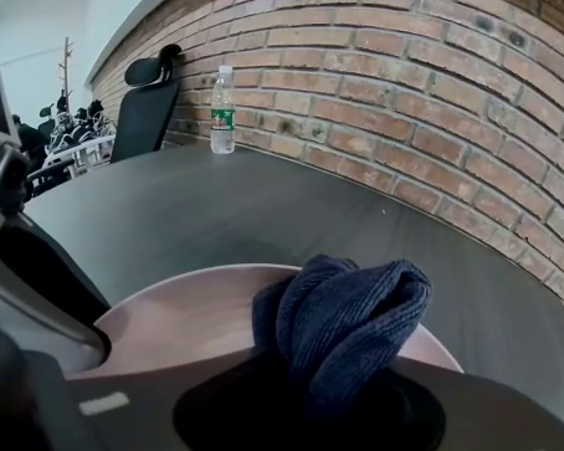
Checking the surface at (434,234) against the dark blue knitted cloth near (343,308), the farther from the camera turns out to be the surface at (434,234).
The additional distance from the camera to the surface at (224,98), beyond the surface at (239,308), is 32.3 centimetres.
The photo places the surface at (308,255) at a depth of 20.4 centimetres.
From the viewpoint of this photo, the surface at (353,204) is 33.1 centimetres away.
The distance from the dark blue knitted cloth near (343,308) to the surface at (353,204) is 29.6 centimetres.
